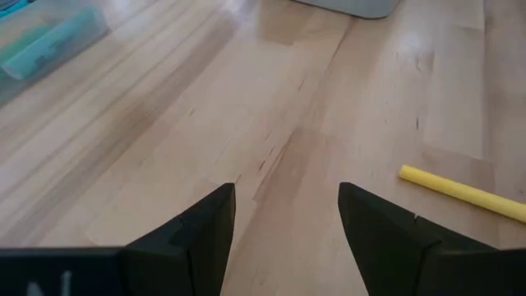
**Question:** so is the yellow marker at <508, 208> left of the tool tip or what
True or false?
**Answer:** False.

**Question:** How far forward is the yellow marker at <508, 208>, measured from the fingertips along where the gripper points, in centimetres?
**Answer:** About 4.2cm.

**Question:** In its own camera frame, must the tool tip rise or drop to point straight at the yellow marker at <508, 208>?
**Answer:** Down.

